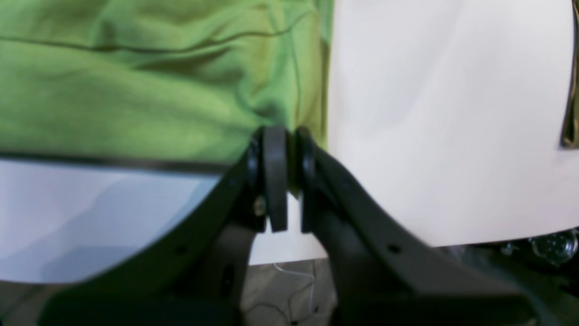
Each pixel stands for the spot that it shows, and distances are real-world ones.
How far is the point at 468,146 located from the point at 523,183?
9.1cm

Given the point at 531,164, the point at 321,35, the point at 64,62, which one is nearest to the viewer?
the point at 64,62

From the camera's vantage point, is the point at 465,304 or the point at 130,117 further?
the point at 130,117

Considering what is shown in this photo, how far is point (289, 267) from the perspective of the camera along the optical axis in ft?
3.713

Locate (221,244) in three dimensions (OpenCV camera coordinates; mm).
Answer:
(-18, 22, 66)

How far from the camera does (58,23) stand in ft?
0.326

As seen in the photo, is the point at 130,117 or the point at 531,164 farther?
the point at 531,164

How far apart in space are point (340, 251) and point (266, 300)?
1229 mm

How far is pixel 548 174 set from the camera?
238 millimetres

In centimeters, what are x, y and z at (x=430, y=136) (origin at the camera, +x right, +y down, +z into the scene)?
(10.2, -2.0, 17.9)

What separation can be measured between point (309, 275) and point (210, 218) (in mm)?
1236

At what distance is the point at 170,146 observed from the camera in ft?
0.397

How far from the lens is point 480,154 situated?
7.87 inches

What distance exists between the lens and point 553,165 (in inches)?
9.36

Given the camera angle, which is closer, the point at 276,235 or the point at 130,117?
the point at 130,117

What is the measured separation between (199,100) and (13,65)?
7.1 centimetres

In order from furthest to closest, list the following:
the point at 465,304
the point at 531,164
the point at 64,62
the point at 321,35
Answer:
the point at 531,164
the point at 321,35
the point at 64,62
the point at 465,304

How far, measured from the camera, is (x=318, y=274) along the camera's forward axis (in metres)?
1.198

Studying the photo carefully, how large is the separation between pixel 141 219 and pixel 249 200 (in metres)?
0.079

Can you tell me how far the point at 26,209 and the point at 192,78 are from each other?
0.326ft

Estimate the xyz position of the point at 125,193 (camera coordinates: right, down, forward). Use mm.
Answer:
(-84, 15, 125)

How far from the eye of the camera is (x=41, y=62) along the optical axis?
0.099 meters

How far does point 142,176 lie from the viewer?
124 mm
